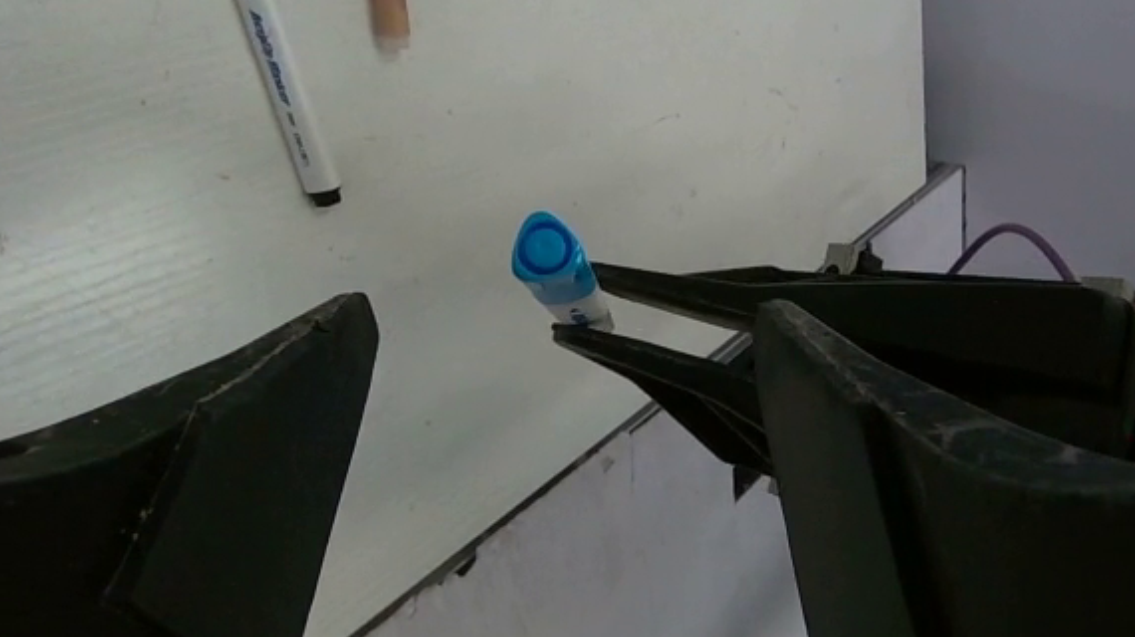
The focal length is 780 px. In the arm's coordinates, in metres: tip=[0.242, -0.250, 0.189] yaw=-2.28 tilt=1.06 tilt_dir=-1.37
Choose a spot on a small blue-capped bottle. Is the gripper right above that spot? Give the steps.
Small blue-capped bottle: at (548, 257)
Going straight down, the gripper lands at: (204, 233)
Offset right in the image ≈ -0.008 m (measured in the arm's xy plane; from this camera angle, the point appears right of the landing spot)
Offset up in the image ≈ 0.013 m (measured in the arm's xy plane; from this camera angle, the point appears below the landing spot)
Image right, in the arm's axes = (cos(yaw), sin(yaw)) = (cos(-2.28), sin(-2.28)) = (-0.651, -0.759)
Image up, in the arm's axes = (-sin(yaw), cos(yaw)) = (0.759, -0.651)
Move = offset right × image right + offset up × image up = -0.008 × (-0.651, -0.759) + 0.013 × (0.759, -0.651) = (0.015, -0.002) m
New position = tip + move = (0.242, -0.250) + (0.015, -0.002) = (0.257, -0.252) m
Distance to move = √(0.015² + (-0.002)²) = 0.015 m
Lined up (within 0.02 m)? 0.015 < 0.02, so yes
